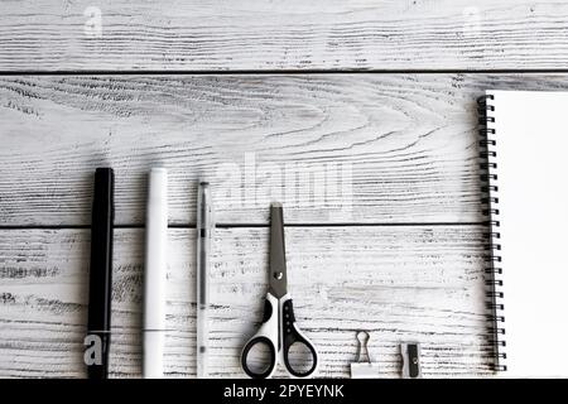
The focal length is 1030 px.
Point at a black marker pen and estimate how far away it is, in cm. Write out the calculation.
Position in the image: (101, 277)
Edges: (96, 378), (104, 168)
Size in pixels = sqrt((104 - 96)^2 + (378 - 168)^2) = 210 px
Physical size: about 15.9 cm
Depth = focal length * physical size / size in pixels = 1030 * 15.9 / 210 = 78.0 cm
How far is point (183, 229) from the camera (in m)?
0.798
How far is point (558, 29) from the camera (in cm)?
82.5
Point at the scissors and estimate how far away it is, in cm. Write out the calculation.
Position in the image: (279, 316)
Edges: (275, 203), (292, 375)
Size in pixels = sqrt((292 - 275)^2 + (375 - 203)^2) = 173 px
Physical size: about 13.1 cm
Depth = focal length * physical size / size in pixels = 1030 * 13.1 / 173 = 78.0 cm
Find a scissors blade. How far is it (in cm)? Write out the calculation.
Position in the image: (278, 253)
Edges: (275, 203), (278, 298)
Size in pixels = sqrt((278 - 275)^2 + (298 - 203)^2) = 95 px
Physical size: about 7.3 cm
Depth = focal length * physical size / size in pixels = 1030 * 7.3 / 95 = 79.1 cm
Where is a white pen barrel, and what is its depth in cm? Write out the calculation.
Position in the image: (155, 274)
Edges: (153, 378), (158, 168)
Size in pixels = sqrt((158 - 153)^2 + (378 - 168)^2) = 210 px
Physical size: about 15.9 cm
Depth = focal length * physical size / size in pixels = 1030 * 15.9 / 210 = 78.0 cm
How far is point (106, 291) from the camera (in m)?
0.779
